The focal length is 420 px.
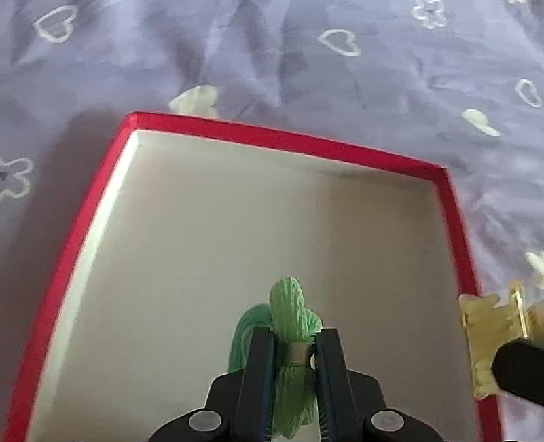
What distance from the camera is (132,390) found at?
0.171 meters

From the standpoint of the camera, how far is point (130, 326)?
19.0 centimetres

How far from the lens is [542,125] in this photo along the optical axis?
38.3 cm

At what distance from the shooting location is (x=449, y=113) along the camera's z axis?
331 millimetres

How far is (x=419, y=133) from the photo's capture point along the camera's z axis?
310 mm

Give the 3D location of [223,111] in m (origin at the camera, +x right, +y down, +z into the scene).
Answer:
(-0.035, -0.079, 0.293)

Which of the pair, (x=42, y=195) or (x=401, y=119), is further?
(x=401, y=119)

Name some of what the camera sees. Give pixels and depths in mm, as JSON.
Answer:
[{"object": "green tassel", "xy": [293, 325], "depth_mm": 119}]

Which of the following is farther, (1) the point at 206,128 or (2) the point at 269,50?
(2) the point at 269,50

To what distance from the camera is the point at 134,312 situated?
0.640 ft

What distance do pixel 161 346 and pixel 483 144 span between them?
0.297 meters

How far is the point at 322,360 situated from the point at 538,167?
1.108 feet

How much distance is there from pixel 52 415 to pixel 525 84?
0.534 m

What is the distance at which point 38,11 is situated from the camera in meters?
0.278

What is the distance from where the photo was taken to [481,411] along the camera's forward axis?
0.569ft

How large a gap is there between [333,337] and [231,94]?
23.2 cm

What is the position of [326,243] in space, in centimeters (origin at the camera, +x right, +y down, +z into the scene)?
(3.1, 1.3, 24.1)

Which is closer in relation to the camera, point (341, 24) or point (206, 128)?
point (206, 128)
